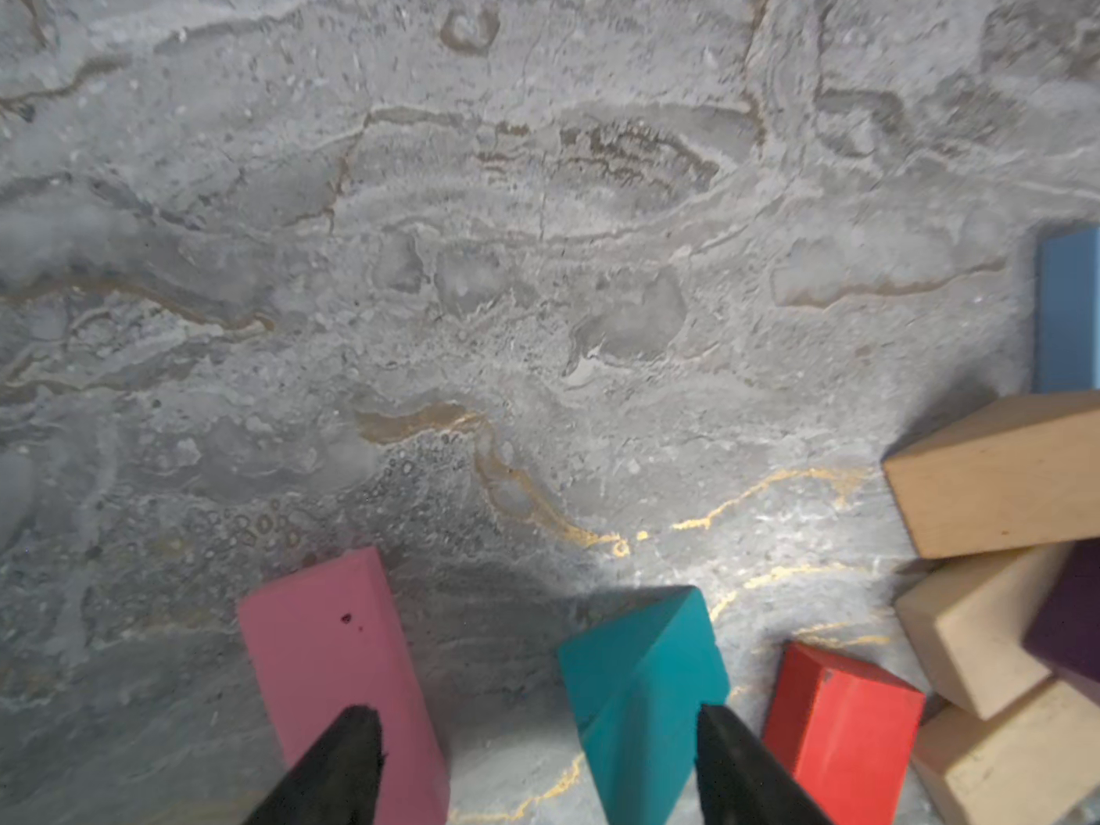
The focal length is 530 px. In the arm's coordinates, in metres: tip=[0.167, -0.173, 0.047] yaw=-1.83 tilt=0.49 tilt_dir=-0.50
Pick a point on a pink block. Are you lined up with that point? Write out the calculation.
Pink block: at (319, 624)
Going straight down, the gripper lands at: (521, 652)
Error right in the picture ≈ -0.046 m
Error up in the picture ≈ 0.013 m
Picture right, in the arm's axes = (cos(yaw), sin(yaw)) = (cos(-1.83), sin(-1.83)) = (-0.256, -0.967)
Picture up, in the arm's axes = (-sin(yaw), cos(yaw)) = (0.967, -0.256)
Move = error right · picture right + error up · picture up = -0.046 · (-0.256, -0.967) + 0.013 · (0.967, -0.256) = (0.024, 0.041) m
Goal = tip + move = (0.167, -0.173) + (0.024, 0.041) = (0.191, -0.132) m
Length of the move = √(0.024² + 0.041²) = 0.048 m
Lined up (within 0.02 m)? 0.048 ≥ 0.02, so no
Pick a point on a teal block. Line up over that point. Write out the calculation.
Teal block: at (642, 669)
Going straight down, the gripper lands at: (521, 652)
Error right in the picture ≈ 0.024 m
Error up in the picture ≈ 0.004 m
Picture right, in the arm's axes = (cos(yaw), sin(yaw)) = (cos(-1.83), sin(-1.83)) = (-0.256, -0.967)
Picture up, in the arm's axes = (-sin(yaw), cos(yaw)) = (0.967, -0.256)
Move = error right · picture right + error up · picture up = 0.024 · (-0.256, -0.967) + 0.004 · (0.967, -0.256) = (-0.002, -0.024) m
Goal = tip + move = (0.167, -0.173) + (-0.002, -0.024) = (0.165, -0.197) m
Length of the move = √((-0.002)² + (-0.024)²) = 0.024 m
Already lined up (within 0.02 m)? 0.024 ≥ 0.02, so no
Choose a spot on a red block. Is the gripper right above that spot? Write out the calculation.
Red block: at (845, 712)
Going straight down, the gripper lands at: (521, 652)
Error right in the picture ≈ 0.078 m
Error up in the picture ≈ -0.012 m
Picture right, in the arm's axes = (cos(yaw), sin(yaw)) = (cos(-1.83), sin(-1.83)) = (-0.256, -0.967)
Picture up, in the arm's axes = (-sin(yaw), cos(yaw)) = (0.967, -0.256)
Move = error right · picture right + error up · picture up = 0.078 · (-0.256, -0.967) + (-0.012) · (0.967, -0.256) = (-0.032, -0.072) m
Goal = tip + move = (0.167, -0.173) + (-0.032, -0.072) = (0.135, -0.245) m
Length of the move = √((-0.032)² + (-0.072)²) = 0.079 m
Lined up (within 0.02 m)? 0.079 ≥ 0.02, so no
